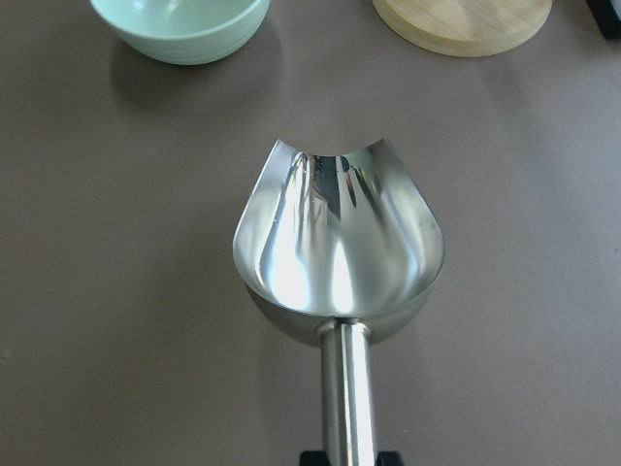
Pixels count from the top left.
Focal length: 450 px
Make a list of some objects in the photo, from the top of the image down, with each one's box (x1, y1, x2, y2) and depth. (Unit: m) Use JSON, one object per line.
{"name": "mint green bowl", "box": [90, 0, 270, 65], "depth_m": 0.358}
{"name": "round wooden board", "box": [373, 0, 552, 57], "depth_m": 0.346}

